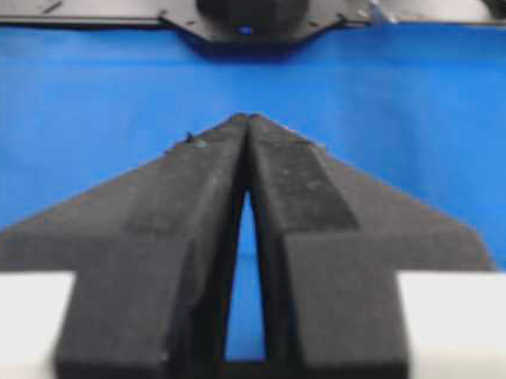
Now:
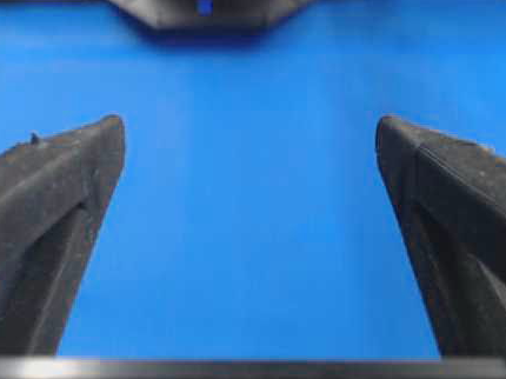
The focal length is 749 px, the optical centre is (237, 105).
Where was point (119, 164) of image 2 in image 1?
moved
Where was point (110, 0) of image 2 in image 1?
[175, 24]
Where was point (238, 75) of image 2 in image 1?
[270, 78]
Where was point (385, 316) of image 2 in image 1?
hidden
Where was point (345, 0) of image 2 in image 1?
[352, 29]
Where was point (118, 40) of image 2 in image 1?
[180, 54]
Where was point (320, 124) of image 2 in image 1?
[332, 108]
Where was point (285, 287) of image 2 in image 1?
hidden
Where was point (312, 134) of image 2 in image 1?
[326, 115]
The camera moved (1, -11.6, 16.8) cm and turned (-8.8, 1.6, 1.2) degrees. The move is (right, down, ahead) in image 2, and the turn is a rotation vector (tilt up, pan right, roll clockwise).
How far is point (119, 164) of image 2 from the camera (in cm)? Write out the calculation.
Same point in image 1: it moved, so can't triangulate
Depth ≈ 16.5 cm
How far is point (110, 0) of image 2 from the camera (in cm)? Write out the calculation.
Same point in image 1: (175, 24)
Lens distortion: small
Without the rotation = (175, 24) rotated by (8.8, -1.6, -1.2) degrees = (149, -94)
Disparity in y = -94 - 0 = -94 px
Pixels from centre = -94 - 105 = -199 px
Depth = (focal length · move down - pixels from centre · move ahead) / disparity = (749 · (-11.6) - (-199) · 16.8) / (-94) = (-8688.4 - (-3343.2)) / (-94) = -5345.2 / (-94) = 56.9 cm
